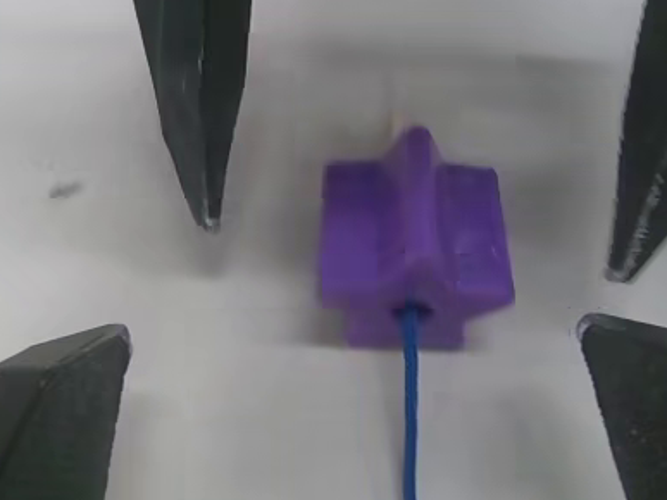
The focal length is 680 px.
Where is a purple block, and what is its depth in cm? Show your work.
Location: (411, 221)
Endpoints: (321, 237), (505, 237)
Size in pixels = 505 - 321 = 184 px
Physical size ≈ 3.1 cm
Depth = focal length × physical size / size in pixels = 680 × 3.1 / 184 = 11.5 cm
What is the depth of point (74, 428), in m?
0.079
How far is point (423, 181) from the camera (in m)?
0.112
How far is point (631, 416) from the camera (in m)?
0.087
